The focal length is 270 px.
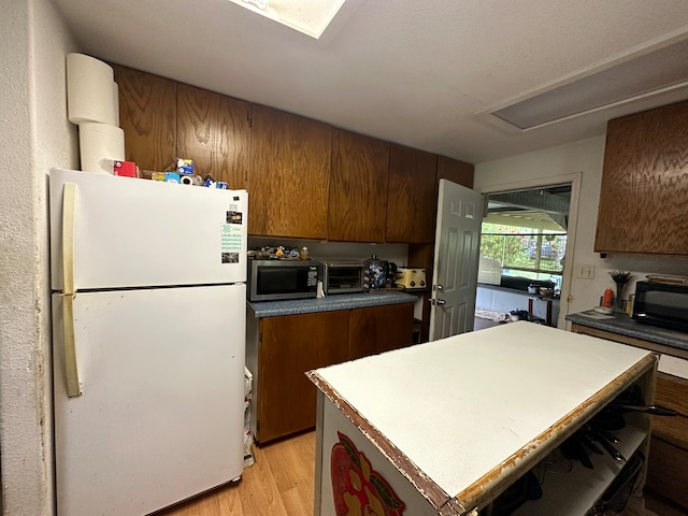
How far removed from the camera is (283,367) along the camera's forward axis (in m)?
1.70

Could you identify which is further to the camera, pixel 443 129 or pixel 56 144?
pixel 443 129

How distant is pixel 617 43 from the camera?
112 centimetres

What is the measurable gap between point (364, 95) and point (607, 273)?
85.9 inches

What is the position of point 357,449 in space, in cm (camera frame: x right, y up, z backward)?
(3, -44, -61)

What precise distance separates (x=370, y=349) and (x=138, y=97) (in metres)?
2.11

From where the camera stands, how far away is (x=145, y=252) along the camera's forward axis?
1132 millimetres

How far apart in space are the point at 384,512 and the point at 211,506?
130 cm

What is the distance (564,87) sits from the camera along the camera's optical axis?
149cm

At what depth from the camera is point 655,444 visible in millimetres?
1405

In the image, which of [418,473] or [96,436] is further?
[96,436]

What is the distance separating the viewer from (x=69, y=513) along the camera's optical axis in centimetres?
106

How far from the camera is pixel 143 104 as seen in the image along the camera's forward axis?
4.74ft

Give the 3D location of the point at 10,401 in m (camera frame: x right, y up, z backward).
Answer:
(-1.13, -0.48, -0.91)

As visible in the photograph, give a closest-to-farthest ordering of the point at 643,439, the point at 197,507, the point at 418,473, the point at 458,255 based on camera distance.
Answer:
the point at 418,473, the point at 643,439, the point at 197,507, the point at 458,255

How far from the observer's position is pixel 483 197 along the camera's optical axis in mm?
2777

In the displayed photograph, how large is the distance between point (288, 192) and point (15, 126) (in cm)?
120

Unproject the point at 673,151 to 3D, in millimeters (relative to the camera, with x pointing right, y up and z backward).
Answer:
(1889, 613, -1540)

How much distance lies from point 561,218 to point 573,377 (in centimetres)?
550

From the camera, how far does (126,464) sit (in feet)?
3.77

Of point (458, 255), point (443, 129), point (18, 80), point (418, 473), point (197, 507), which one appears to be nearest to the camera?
point (418, 473)

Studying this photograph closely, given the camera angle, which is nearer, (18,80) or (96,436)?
(18,80)

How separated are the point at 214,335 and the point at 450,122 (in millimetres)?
2018
